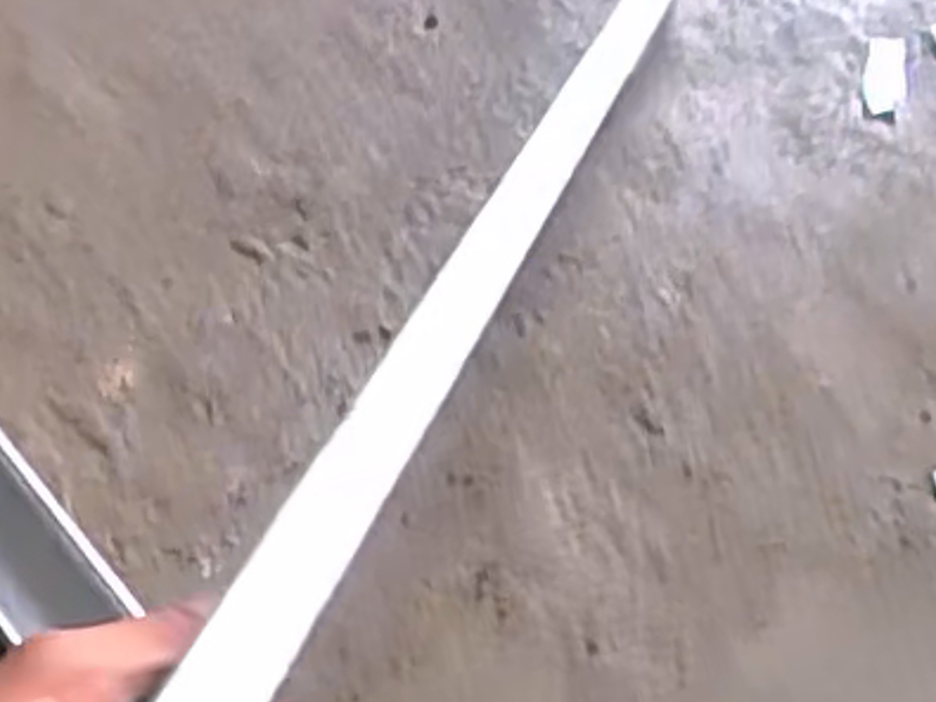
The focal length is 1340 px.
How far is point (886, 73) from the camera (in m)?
0.696
